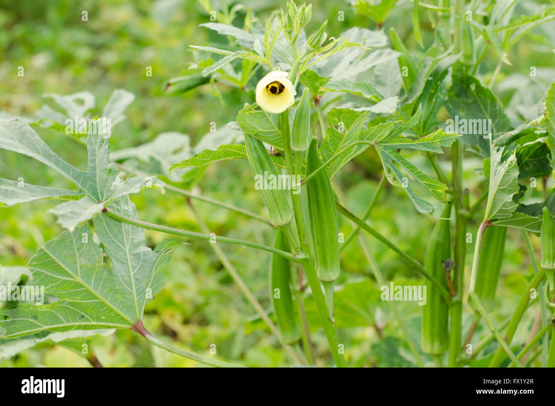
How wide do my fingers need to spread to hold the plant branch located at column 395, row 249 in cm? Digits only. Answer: 0.5
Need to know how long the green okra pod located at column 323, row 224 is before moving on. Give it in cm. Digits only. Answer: 17.4
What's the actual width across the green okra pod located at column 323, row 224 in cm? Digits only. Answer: 2.6
